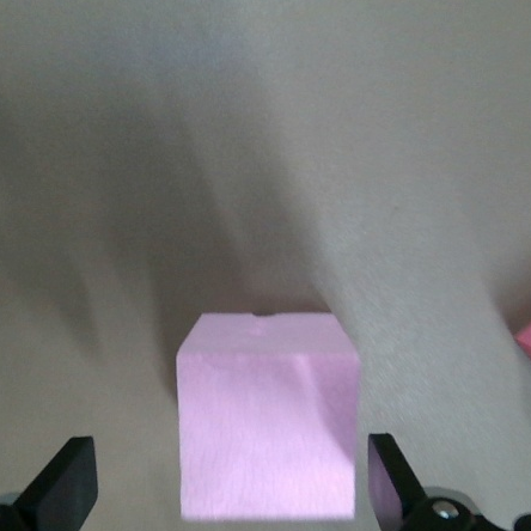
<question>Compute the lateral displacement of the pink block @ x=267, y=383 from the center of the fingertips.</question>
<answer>Approximately 12 mm right.</answer>
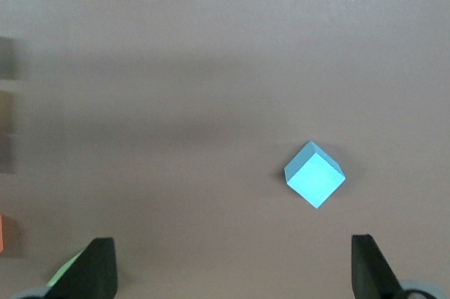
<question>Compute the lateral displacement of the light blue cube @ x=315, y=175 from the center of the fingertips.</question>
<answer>Approximately 89 mm right.</answer>
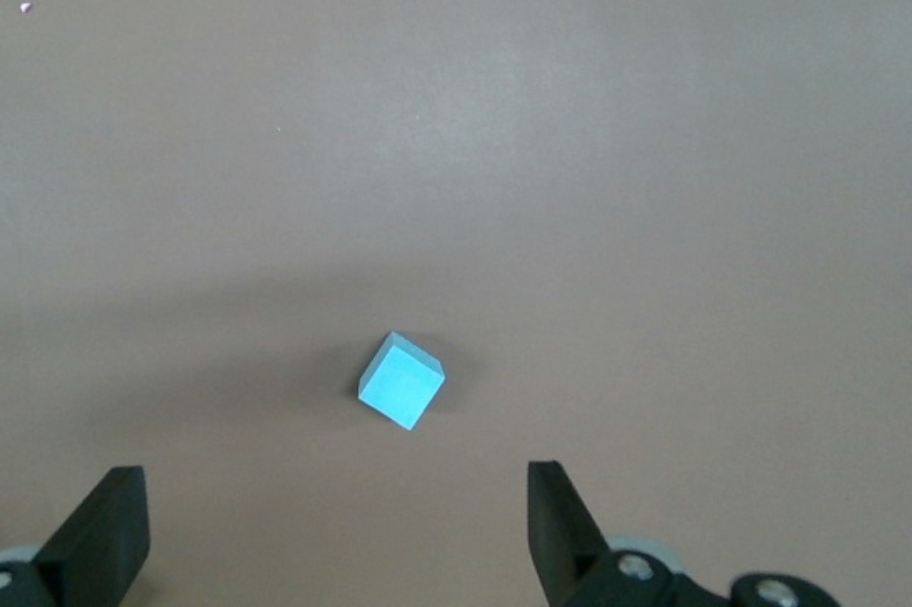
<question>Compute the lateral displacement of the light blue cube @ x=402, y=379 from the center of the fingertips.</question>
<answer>Approximately 33 mm right.</answer>
